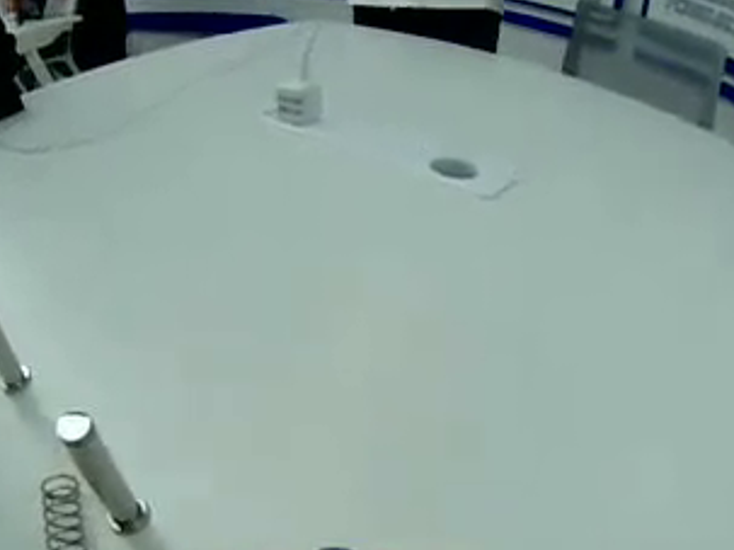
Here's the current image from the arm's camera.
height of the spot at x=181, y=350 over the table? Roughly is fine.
Its height is 0 cm.
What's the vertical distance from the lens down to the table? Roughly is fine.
It's 17 cm up.
